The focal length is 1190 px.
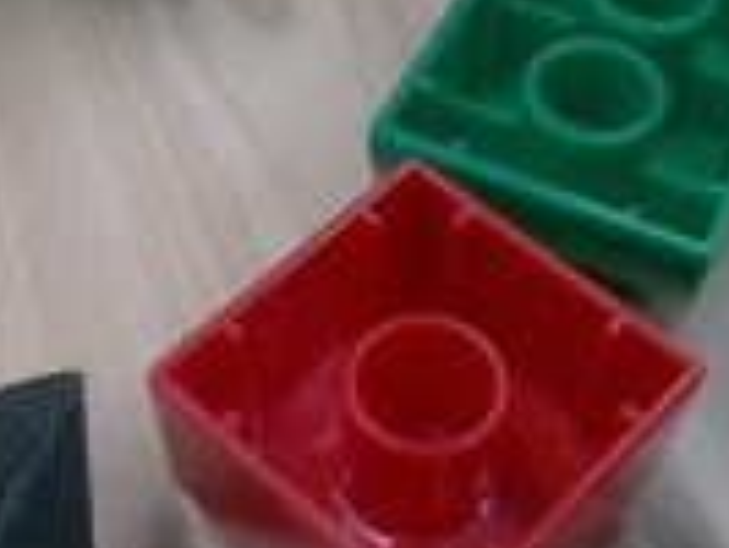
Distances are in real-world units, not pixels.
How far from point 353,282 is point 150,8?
6.6cm

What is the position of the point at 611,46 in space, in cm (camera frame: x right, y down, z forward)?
(2.3, -2.1, 11.4)

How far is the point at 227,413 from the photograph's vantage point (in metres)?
0.089

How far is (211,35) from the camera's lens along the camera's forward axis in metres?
0.147

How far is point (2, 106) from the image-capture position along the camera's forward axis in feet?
0.457

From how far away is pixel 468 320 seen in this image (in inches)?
4.23

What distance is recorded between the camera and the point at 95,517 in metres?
0.109

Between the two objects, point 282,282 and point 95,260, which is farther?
point 95,260

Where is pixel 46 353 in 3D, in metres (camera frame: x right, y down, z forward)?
(-0.032, 0.008, 0.120)

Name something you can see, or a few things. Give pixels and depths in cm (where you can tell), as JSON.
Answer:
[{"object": "red brick", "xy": [424, 430]}, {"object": "green brick", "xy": [611, 52], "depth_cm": 11.4}]

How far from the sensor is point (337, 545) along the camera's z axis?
0.255 ft

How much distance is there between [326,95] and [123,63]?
0.081 ft

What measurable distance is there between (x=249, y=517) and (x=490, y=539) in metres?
0.021

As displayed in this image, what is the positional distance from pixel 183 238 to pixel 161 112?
0.019m

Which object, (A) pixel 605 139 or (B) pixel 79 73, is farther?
(B) pixel 79 73

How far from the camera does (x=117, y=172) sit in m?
0.134

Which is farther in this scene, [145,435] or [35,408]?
[145,435]

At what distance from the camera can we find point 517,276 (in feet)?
0.333
